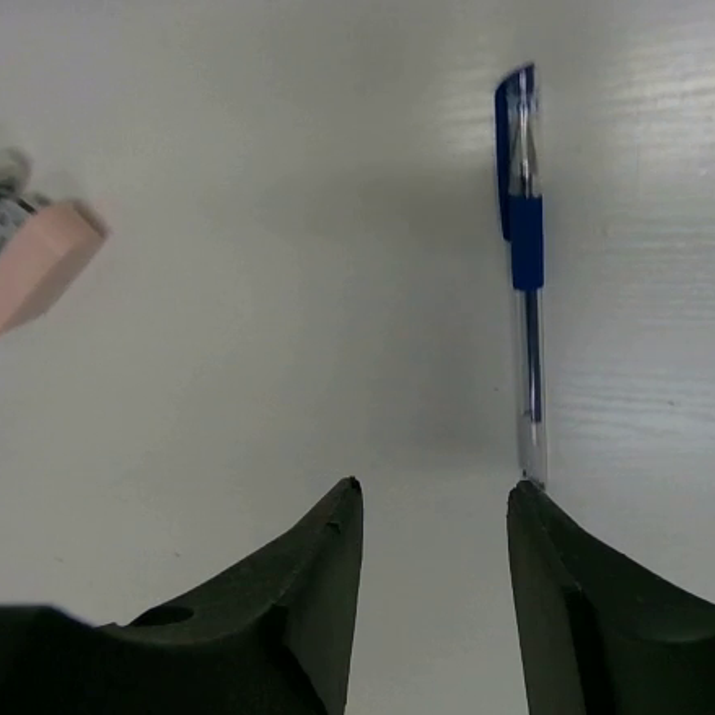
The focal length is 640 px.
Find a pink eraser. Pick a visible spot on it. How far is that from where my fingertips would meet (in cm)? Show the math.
Where the fingertips would meet: pixel (434, 492), depth ~ 14.9 cm
Pink eraser: pixel (56, 243), depth ~ 21.1 cm
Forward = object depth - fingertip depth = 21.1 - 14.9 = 6.2 cm
Right of the fingertips ~ -12.7 cm
Down from the fingertips ~ -7.3 cm
Distance = sqrt(forward**2 + right**2 + down**2) = sqrt(6.2**2 + (-12.7)**2 + (-7.3)**2) = 15.9 cm
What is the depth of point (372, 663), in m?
0.30
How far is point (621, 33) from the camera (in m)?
0.18
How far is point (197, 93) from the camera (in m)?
0.20
